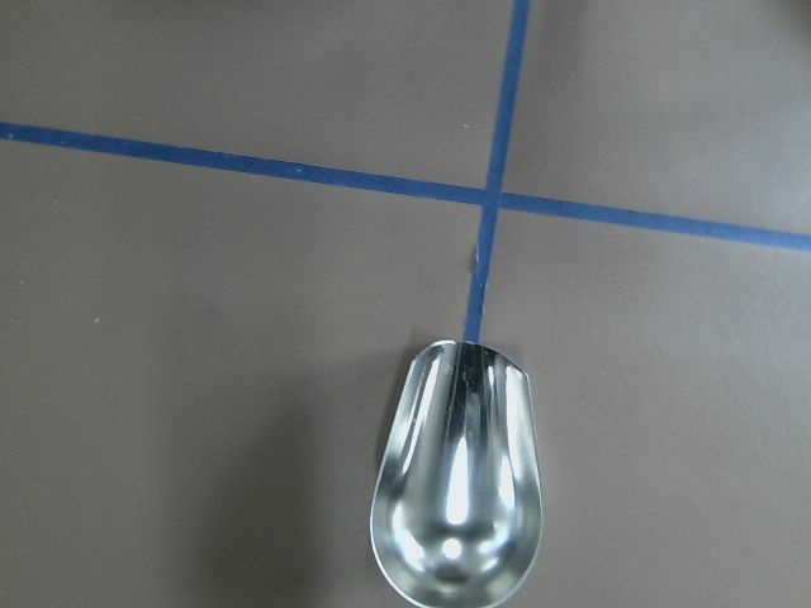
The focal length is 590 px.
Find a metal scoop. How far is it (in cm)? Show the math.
Position in the image: (458, 513)
Edge pixels: (379, 474), (539, 474)
Apparent span = 539 - 379 = 160 px
True span ≈ 9.4 cm
Distance = focal length × true span / apparent span = 590 × 9.4 / 160 = 34.7 cm
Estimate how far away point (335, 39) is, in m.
0.350
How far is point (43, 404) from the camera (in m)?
0.351
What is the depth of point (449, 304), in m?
0.358
